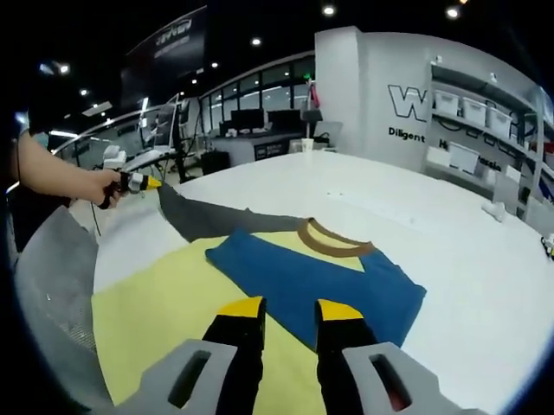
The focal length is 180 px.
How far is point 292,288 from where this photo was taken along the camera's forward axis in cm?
21.6

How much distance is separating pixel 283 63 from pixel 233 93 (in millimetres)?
2077

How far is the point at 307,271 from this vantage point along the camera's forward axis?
23.9cm

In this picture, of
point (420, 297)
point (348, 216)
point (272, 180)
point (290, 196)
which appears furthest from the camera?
point (272, 180)

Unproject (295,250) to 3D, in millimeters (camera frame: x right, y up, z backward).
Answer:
(13, -52, -280)

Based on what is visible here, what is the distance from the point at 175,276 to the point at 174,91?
6646mm

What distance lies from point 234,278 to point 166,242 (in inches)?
7.16

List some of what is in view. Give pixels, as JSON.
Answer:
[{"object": "wide white table", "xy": [485, 285]}]

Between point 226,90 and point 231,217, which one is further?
point 226,90

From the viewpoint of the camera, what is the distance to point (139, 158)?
2.027ft

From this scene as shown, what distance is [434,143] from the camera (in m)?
1.65

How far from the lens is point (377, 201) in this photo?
1.444ft

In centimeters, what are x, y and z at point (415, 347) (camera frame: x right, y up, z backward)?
(14.2, -14.4, -12.4)

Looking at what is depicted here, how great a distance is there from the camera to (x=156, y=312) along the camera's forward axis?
0.17 metres

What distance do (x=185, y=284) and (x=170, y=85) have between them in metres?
6.66

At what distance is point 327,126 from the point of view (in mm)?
2221

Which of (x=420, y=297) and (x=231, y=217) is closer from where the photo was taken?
(x=420, y=297)

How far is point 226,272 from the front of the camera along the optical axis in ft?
0.78
